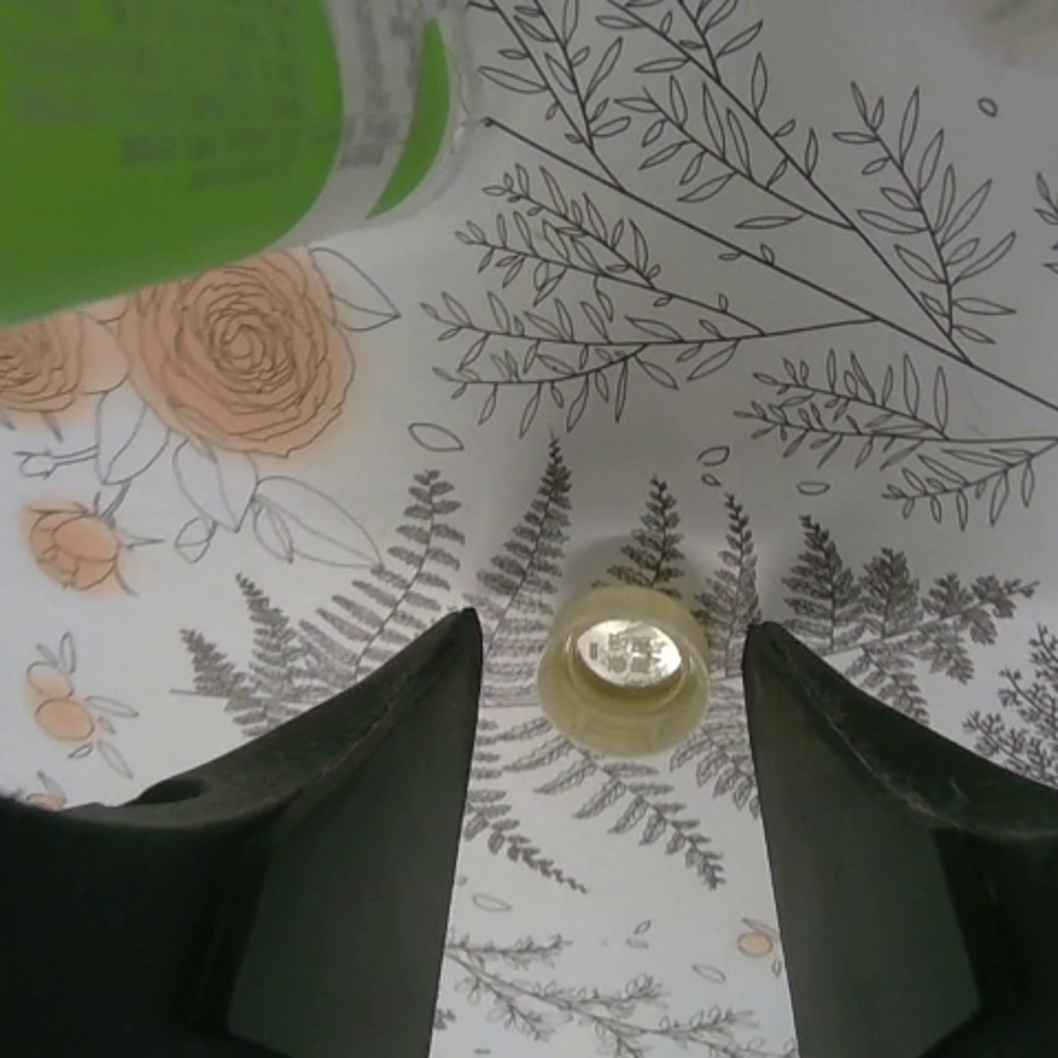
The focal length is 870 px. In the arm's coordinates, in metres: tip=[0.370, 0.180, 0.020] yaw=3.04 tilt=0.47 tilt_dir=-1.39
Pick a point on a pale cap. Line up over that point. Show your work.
Pale cap: pixel (622, 662)
Spot straight below the gripper: (615, 624)
Error right in the image: about 0.001 m
Error up in the image: about -0.008 m
Image right, in the arm's axes = (cos(yaw), sin(yaw)) = (cos(3.04), sin(3.04)) = (-0.995, 0.101)
Image up, in the arm's axes = (-sin(yaw), cos(yaw)) = (-0.101, -0.995)
Move = error right * image right + error up * image up = 0.001 * (-0.995, 0.101) + (-0.008) * (-0.101, -0.995) = (0.000, 0.008) m
New position = tip + move = (0.370, 0.180) + (0.000, 0.008) = (0.370, 0.188) m
Distance to move = sqrt(0.000^2 + 0.008^2) = 0.008 m
Already lined up (within 0.02 m)? 0.008 < 0.02, so yes
